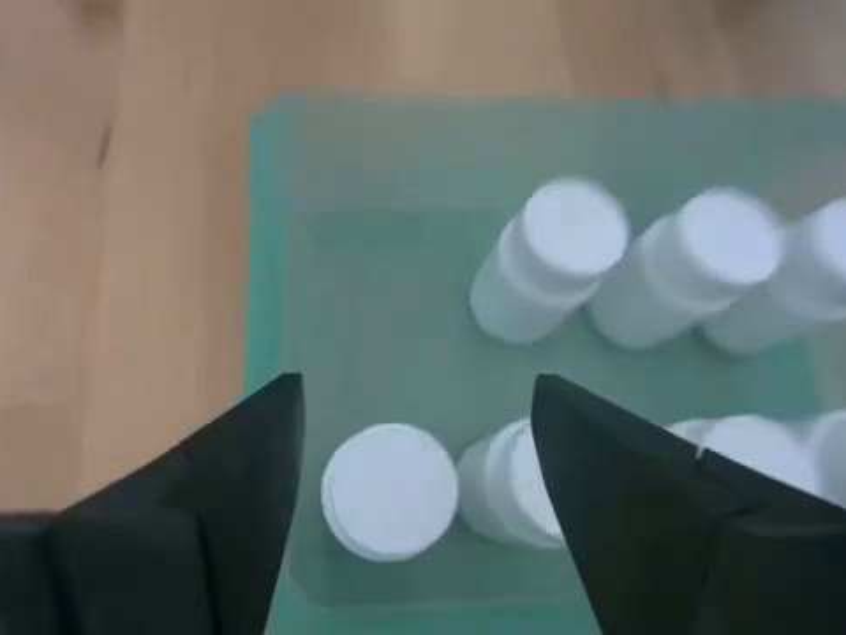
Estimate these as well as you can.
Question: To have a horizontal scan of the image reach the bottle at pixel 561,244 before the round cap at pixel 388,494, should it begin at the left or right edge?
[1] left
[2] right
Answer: 2

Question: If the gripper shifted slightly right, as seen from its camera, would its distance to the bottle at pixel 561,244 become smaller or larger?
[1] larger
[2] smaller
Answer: 2

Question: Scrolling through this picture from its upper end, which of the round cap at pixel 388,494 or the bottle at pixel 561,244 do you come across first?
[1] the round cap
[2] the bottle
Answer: 2

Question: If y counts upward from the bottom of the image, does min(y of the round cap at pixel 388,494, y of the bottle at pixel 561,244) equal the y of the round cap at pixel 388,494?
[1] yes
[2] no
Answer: 1

